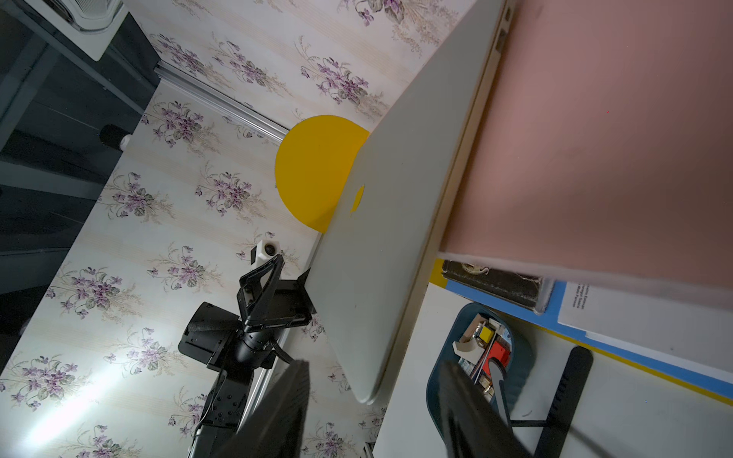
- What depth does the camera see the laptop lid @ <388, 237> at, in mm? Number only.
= 146
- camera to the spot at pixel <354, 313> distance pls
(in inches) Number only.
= 5.7
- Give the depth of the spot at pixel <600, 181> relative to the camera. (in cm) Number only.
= 6.4
